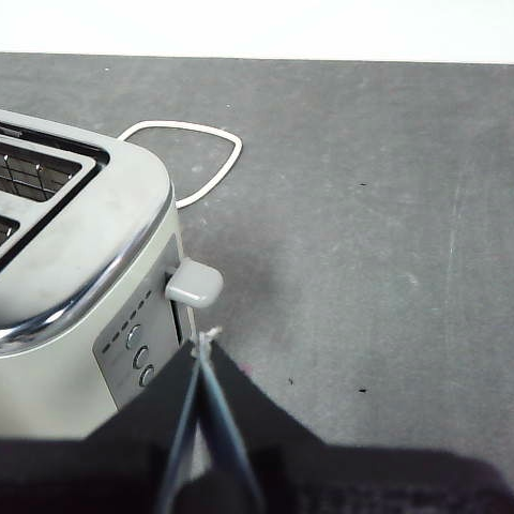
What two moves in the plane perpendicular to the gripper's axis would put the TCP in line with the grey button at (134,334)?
Left 4.0 cm and down 6.3 cm.
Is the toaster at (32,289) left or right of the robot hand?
Left.
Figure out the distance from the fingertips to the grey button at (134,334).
13.6 cm.
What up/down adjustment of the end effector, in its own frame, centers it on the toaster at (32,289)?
Down 2.0 cm.
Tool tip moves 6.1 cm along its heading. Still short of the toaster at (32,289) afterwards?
Yes.
